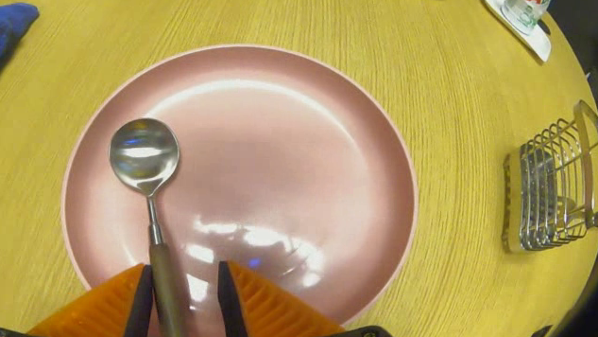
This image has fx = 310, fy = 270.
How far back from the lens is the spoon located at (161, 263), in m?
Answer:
The spoon located at (161, 263) is at a depth of 0.136 m.
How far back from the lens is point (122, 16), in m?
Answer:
Point (122, 16) is at a depth of 0.224 m.
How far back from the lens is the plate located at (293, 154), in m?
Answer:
The plate located at (293, 154) is at a depth of 0.191 m.
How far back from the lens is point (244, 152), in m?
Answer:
Point (244, 152) is at a depth of 0.186 m.
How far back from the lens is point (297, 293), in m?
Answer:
Point (297, 293) is at a depth of 0.160 m.
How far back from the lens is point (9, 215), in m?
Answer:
Point (9, 215) is at a depth of 0.138 m.
